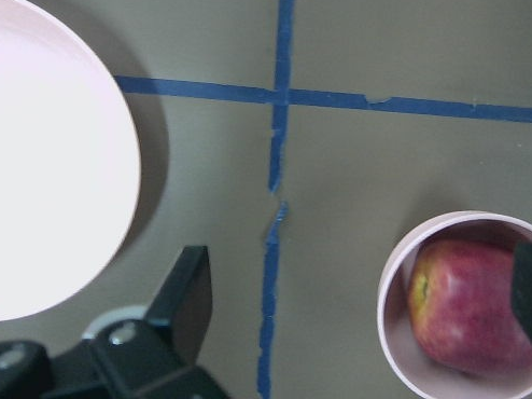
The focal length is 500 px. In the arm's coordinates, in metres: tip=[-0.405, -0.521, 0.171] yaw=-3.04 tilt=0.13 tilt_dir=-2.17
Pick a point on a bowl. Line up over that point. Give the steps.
Bowl: at (425, 376)
Where the gripper would land: (324, 169)
Gap right in the picture ≈ 0.057 m
Gap up in the picture ≈ -0.119 m
Picture right, in the arm's axes = (cos(yaw), sin(yaw)) = (cos(-3.04), sin(-3.04)) = (-0.995, -0.101)
Picture up, in the arm's axes = (-sin(yaw), cos(yaw)) = (0.101, -0.995)
Move = gap right · picture right + gap up · picture up = 0.057 · (-0.995, -0.101) + (-0.119) · (0.101, -0.995) = (-0.069, 0.113) m
New position = tip + move = (-0.405, -0.521) + (-0.069, 0.113) = (-0.474, -0.408) m
Distance to move = √((-0.069)² + 0.113²) = 0.132 m
Lined up to begin with (within 0.02 m)? 0.132 ≥ 0.02, so no
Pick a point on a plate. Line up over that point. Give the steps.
Plate: at (54, 148)
Where the gripper would land: (324, 169)
Gap right in the picture ≈ -0.168 m
Gap up in the picture ≈ 0.017 m
Picture right, in the arm's axes = (cos(yaw), sin(yaw)) = (cos(-3.04), sin(-3.04)) = (-0.995, -0.101)
Picture up, in the arm's axes = (-sin(yaw), cos(yaw)) = (0.101, -0.995)
Move = gap right · picture right + gap up · picture up = -0.168 · (-0.995, -0.101) + 0.017 · (0.101, -0.995) = (0.169, 0.000) m
New position = tip + move = (-0.405, -0.521) + (0.169, 0.000) = (-0.236, -0.521) m
Distance to move = √(0.169² + 0.000²) = 0.169 m
Lined up to begin with (within 0.02 m)? 0.169 ≥ 0.02, so no
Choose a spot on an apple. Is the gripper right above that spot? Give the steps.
Apple: at (466, 328)
Where the gripper would land: (324, 169)
Gap right in the picture ≈ 0.075 m
Gap up in the picture ≈ -0.082 m
Picture right, in the arm's axes = (cos(yaw), sin(yaw)) = (cos(-3.04), sin(-3.04)) = (-0.995, -0.101)
Picture up, in the arm's axes = (-sin(yaw), cos(yaw)) = (0.101, -0.995)
Move = gap right · picture right + gap up · picture up = 0.075 · (-0.995, -0.101) + (-0.082) · (0.101, -0.995) = (-0.083, 0.074) m
New position = tip + move = (-0.405, -0.521) + (-0.083, 0.074) = (-0.488, -0.447) m
Distance to move = √((-0.083)² + 0.074²) = 0.111 m
Lined up (within 0.02 m)? 0.111 ≥ 0.02, so no
